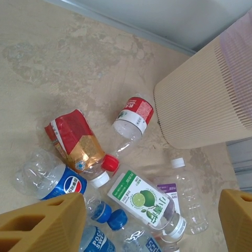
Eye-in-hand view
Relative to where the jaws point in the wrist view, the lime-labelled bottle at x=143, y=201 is 20.0 cm down.
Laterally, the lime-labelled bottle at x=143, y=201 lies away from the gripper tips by 1.2 cm left.
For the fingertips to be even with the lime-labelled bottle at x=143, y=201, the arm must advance 18.7 cm.
